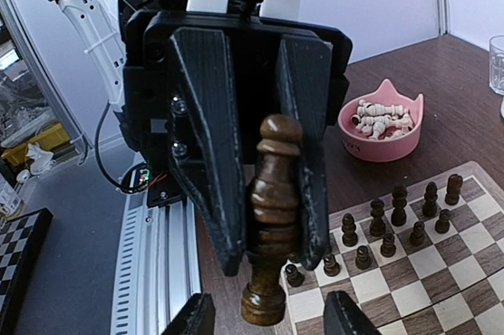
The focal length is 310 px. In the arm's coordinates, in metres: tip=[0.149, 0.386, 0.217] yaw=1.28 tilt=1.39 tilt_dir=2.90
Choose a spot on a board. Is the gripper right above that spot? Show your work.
Board: pixel (460, 297)
Going straight down, the gripper lands at: (269, 307)
Offset right in the picture: about 0.128 m
Offset up in the picture: about 0.052 m
Picture right, in the arm's axes = (cos(yaw), sin(yaw)) = (cos(1.28), sin(1.28)) = (0.287, 0.958)
Picture up, in the arm's axes = (-sin(yaw), cos(yaw)) = (-0.958, 0.287)
Move = offset right * picture right + offset up * picture up = 0.128 * (0.287, 0.958) + 0.052 * (-0.958, 0.287) = (-0.013, 0.138) m
Target = tip + move = (0.149, 0.386) + (-0.013, 0.138) = (0.136, 0.524) m
Length of the move = sqrt((-0.013)^2 + 0.138^2) = 0.139 m
Lined up (within 0.02 m)? 0.139 >= 0.02, so no
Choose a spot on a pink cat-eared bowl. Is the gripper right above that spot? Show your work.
Pink cat-eared bowl: pixel (383, 150)
Going straight down, the gripper lands at: (269, 307)
Offset right in the picture: about 0.115 m
Offset up in the picture: about 0.275 m
Picture right, in the arm's axes = (cos(yaw), sin(yaw)) = (cos(1.28), sin(1.28)) = (0.287, 0.958)
Picture up, in the arm's axes = (-sin(yaw), cos(yaw)) = (-0.958, 0.287)
Move = offset right * picture right + offset up * picture up = 0.115 * (0.287, 0.958) + 0.275 * (-0.958, 0.287) = (-0.230, 0.189) m
Target = tip + move = (0.149, 0.386) + (-0.230, 0.189) = (-0.081, 0.575) m
Length of the move = sqrt((-0.230)^2 + 0.189^2) = 0.298 m
Lined up (within 0.02 m)? 0.298 >= 0.02, so no
